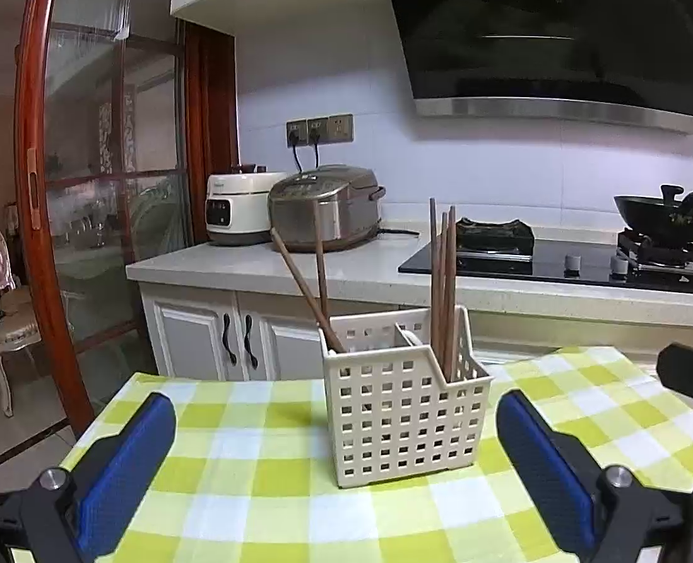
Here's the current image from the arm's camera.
Say whether the cream perforated utensil basket at <401, 414> is located less than 70 cm from the camera that shot this. Reply YES or NO.
=> YES.
How far away does the black gas hob at <578, 263> sit from the point where this was shot? Tell me briefly.
=> 64.3 cm from the camera.
Need depth of the spot at <244, 192> from the camera. Tell me briefly.
=> It's roughly 110.9 cm from the lens.
Compare the depth of the spot at <283, 500> and the spot at <229, 163>. Which is farther? Tell me briefly.
=> That's the spot at <229, 163>.
Please report the distance between the lens and the green-and-white checked tablecloth at <313, 553>. Tell me briefly.
=> 25.7 cm from the camera.
Say the depth of the wok at <666, 216>. Tell me briefly.
=> Somewhere near 61.2 cm.
